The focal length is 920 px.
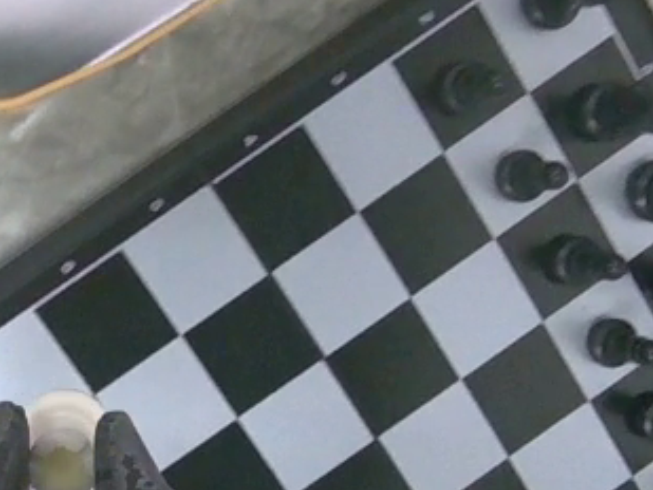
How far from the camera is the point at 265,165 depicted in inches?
10.80

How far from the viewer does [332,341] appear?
0.286 meters

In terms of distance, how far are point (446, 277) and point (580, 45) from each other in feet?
0.261

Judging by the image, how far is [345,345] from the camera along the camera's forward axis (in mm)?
287

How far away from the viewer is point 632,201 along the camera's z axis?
0.312m

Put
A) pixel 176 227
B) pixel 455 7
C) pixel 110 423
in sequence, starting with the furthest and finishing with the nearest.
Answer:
pixel 455 7 > pixel 176 227 > pixel 110 423

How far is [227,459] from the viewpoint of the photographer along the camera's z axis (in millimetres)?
277

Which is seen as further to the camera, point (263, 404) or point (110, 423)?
point (263, 404)

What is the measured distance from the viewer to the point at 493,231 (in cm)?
30.0

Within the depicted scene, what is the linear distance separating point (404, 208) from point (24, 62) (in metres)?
0.122

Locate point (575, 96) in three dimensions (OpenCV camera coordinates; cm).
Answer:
(7.2, -4.4, 30.2)

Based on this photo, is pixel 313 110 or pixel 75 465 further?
pixel 313 110

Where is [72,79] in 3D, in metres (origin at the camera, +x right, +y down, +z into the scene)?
(-0.075, -0.050, 0.268)

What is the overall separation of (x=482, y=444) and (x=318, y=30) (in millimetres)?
140

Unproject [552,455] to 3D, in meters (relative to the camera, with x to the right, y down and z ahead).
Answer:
(0.070, 0.068, 0.313)

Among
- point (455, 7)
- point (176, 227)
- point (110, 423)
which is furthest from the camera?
point (455, 7)

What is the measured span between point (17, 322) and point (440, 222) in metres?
0.131

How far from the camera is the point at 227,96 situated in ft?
0.930

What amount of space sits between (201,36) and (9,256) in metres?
0.089

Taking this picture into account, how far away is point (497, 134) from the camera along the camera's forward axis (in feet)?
0.976

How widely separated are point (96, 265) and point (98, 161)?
0.034 metres

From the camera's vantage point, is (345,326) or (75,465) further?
(345,326)

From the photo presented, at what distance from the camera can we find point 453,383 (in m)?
0.300
